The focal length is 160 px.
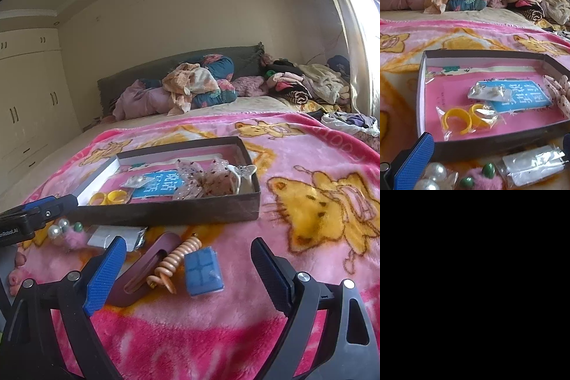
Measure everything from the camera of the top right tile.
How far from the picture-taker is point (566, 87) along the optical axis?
0.827 ft

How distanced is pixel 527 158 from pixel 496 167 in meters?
0.037

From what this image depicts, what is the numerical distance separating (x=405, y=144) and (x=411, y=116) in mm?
48

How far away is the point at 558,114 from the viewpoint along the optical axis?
0.240 m

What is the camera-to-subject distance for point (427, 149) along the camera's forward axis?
0.102m

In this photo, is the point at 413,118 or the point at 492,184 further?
the point at 413,118

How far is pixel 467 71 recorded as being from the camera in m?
0.325

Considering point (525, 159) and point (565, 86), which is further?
point (565, 86)

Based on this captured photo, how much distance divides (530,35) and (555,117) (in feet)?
1.674

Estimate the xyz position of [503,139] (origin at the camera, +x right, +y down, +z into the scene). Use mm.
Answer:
(28, 46, 157)

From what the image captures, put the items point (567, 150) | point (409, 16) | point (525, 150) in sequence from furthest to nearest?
point (409, 16)
point (525, 150)
point (567, 150)

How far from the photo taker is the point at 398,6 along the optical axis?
1.011 m

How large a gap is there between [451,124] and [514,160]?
8.7 centimetres

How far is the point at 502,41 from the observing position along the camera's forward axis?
53.6 cm

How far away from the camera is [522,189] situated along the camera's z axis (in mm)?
146

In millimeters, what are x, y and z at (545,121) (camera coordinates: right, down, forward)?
(107, 42, 227)

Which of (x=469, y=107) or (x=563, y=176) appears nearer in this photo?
(x=563, y=176)

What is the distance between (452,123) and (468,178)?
0.281 ft

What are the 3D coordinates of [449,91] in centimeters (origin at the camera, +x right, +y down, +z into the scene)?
(-4.3, -0.5, 26.4)

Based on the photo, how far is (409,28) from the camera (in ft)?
1.725

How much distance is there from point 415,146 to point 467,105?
14.9 centimetres

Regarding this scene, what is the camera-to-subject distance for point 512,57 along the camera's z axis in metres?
0.364

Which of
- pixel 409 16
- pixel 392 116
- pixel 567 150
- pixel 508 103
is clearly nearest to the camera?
pixel 567 150
